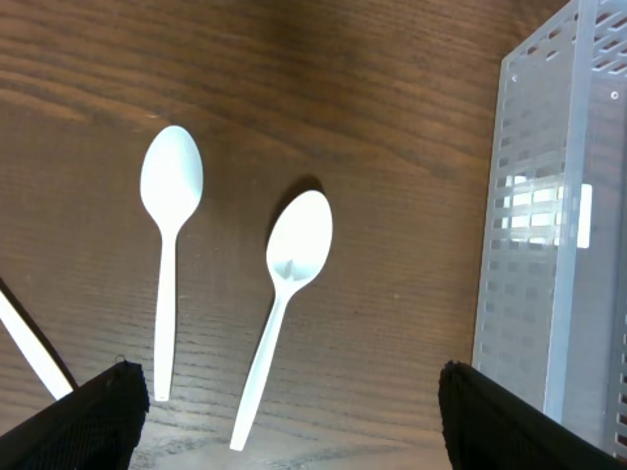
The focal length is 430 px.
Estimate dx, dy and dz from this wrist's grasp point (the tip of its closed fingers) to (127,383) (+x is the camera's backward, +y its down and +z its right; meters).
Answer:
(0.006, -0.002, -0.034)

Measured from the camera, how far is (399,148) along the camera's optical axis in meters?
0.29

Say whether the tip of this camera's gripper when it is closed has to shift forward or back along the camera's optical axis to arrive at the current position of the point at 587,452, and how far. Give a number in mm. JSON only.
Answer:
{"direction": "back", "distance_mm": 36}

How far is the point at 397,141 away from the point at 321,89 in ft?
0.20

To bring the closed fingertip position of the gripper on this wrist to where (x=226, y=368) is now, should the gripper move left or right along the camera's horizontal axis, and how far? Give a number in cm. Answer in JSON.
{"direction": "left", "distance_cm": 4.8}

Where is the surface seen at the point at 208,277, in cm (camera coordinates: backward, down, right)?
(-26.4, 2.7, -6.6)

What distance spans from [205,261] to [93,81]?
0.13 metres

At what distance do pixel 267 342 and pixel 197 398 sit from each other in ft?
0.18

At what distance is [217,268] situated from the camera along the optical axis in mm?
265

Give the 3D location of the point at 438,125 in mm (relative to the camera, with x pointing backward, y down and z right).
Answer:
(-296, -75, 85)

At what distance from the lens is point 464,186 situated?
0.30 m

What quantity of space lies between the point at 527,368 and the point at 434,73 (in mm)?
196

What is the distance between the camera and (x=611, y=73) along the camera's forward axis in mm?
312

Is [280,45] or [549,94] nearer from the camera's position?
[549,94]

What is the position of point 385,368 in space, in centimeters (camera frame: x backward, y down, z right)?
(-28.5, 8.9, 4.8)

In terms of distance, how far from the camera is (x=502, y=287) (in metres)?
0.27

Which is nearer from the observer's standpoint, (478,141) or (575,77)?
(575,77)

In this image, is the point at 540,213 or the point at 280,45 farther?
the point at 280,45

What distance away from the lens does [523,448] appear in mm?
66

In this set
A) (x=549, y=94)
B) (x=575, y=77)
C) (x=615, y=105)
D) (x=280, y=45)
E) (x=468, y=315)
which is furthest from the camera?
(x=615, y=105)

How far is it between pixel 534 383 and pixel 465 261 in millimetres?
93

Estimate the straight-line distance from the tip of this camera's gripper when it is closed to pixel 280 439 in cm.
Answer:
20.1

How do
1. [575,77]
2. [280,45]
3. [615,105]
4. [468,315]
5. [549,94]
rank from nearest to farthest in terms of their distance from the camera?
1. [575,77]
2. [549,94]
3. [280,45]
4. [468,315]
5. [615,105]

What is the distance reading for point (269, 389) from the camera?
0.27 meters

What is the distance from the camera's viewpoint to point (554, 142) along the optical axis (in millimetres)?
234

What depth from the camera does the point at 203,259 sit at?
10.36 inches

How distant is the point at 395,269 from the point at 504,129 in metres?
0.12
